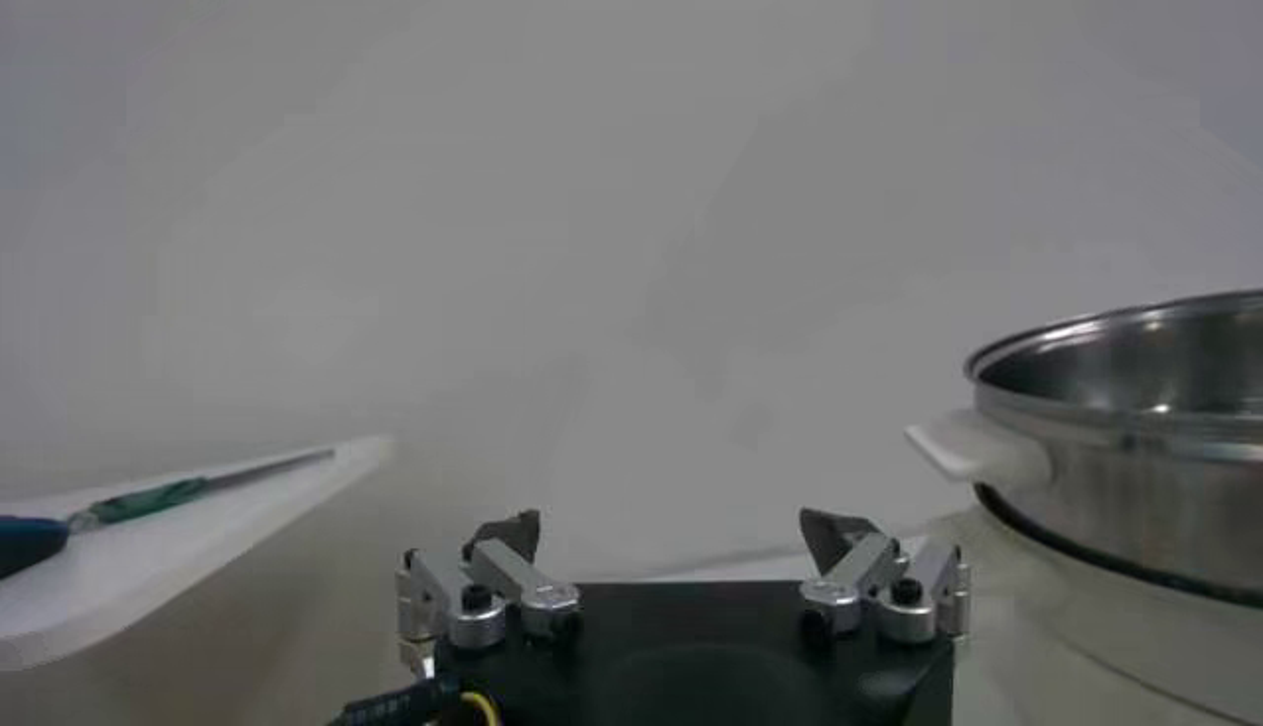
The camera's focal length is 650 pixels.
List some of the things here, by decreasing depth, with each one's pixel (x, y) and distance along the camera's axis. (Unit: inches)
1. white cutting board: [105, 580], 13.3 in
2. white round cooker base: [1056, 640], 12.7 in
3. stainless steel pot: [1125, 440], 10.2 in

